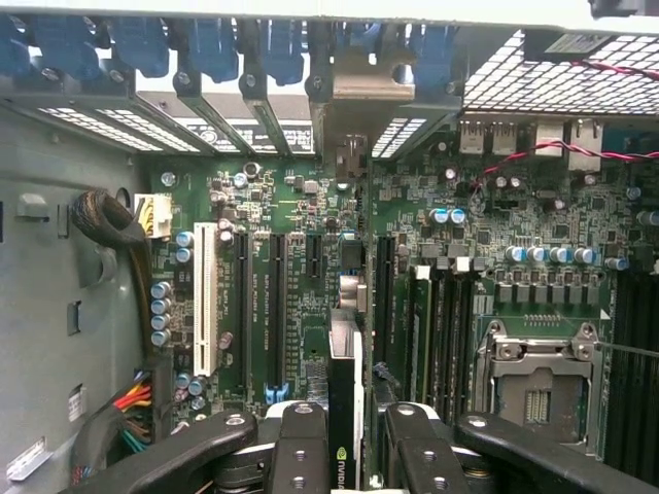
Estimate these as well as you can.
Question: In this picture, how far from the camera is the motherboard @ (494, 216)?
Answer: 23 centimetres

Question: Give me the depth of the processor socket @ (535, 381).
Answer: 24 centimetres

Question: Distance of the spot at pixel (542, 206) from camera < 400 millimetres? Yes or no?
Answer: Yes

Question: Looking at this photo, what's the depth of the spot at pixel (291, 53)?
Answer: 11 centimetres

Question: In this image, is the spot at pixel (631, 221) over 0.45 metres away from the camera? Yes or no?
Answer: No

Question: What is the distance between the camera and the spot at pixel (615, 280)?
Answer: 24 centimetres

